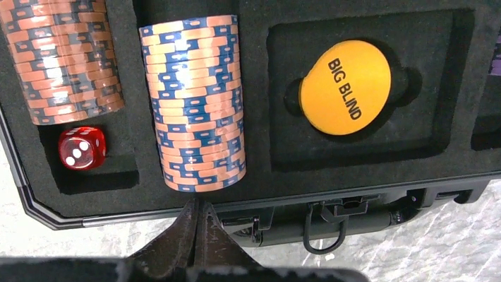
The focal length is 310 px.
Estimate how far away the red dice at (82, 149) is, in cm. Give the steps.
Physical size ~ 2.1 cm
Edge pixels: (82, 126), (82, 169)
Apparent size = 169 - 126 = 43 px
Depth = focal length * physical size / apparent size = 310 * 2.1 / 43 = 15.1 cm
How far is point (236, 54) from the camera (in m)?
0.12
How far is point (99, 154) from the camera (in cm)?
15.0
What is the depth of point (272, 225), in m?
0.20
